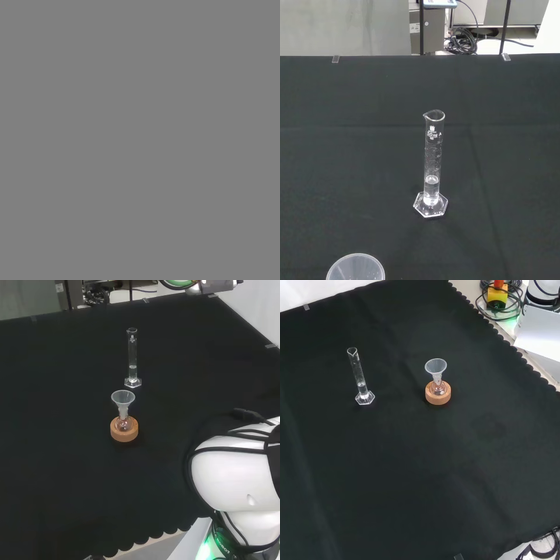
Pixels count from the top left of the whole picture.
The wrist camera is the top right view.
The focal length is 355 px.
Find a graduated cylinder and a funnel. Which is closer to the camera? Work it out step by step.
Graduated cylinder: pixel (432, 175), depth ≈ 57.6 cm
Funnel: pixel (355, 267), depth ≈ 46.1 cm
Comparison: 46.1 < 57.6
Closer to the camera: funnel
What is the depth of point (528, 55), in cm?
106.3
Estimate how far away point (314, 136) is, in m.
0.768
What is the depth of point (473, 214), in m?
0.615
